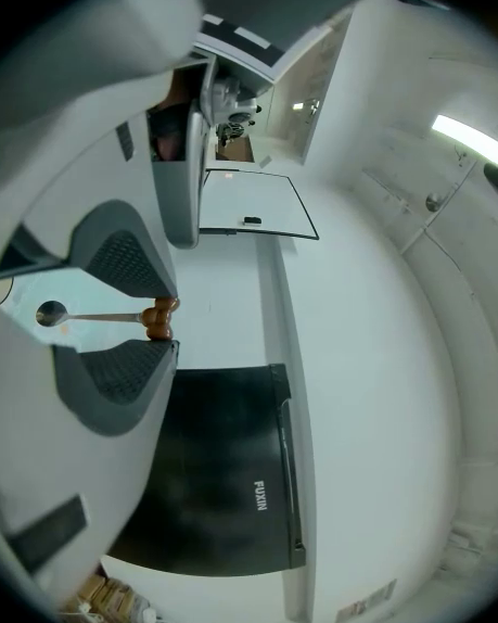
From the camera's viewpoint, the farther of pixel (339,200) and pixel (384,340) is pixel (339,200).
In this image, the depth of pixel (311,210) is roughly one hundred fifty-three centimetres.
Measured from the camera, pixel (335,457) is fifty-four centimetres away.
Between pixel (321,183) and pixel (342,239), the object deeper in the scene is pixel (321,183).
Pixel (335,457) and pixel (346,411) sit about twenty-three centimetres from each other.
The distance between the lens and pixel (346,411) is sixty-four centimetres.
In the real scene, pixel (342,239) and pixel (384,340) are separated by ninety-seven centimetres, point to point.
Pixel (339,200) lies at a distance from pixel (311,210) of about seventy-eight centimetres.
